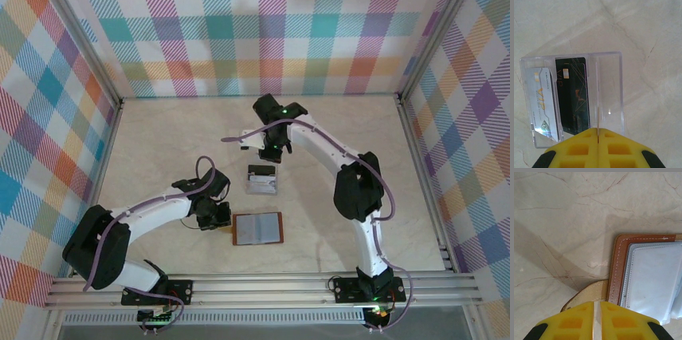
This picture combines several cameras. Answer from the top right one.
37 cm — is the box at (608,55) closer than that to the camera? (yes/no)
Yes
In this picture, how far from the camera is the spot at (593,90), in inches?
Estimated at 7.9 in.
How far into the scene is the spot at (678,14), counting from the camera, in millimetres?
Its depth is about 203 mm.
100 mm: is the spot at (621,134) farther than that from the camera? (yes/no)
Yes
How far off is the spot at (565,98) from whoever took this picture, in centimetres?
Depth: 16.0 cm.
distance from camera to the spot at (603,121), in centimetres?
It's about 21.1 cm away.
